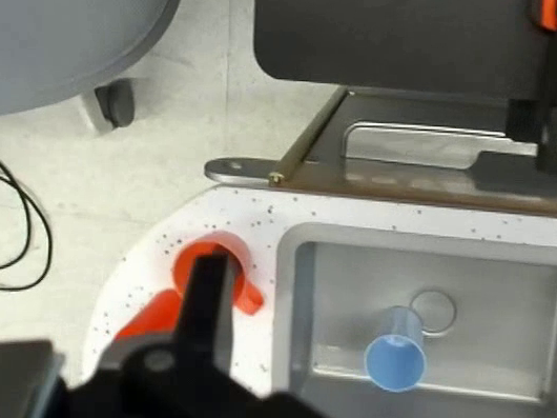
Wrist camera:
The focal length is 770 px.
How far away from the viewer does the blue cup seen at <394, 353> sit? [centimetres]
Around 62.9cm.
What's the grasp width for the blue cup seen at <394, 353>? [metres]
Approximately 0.047m.
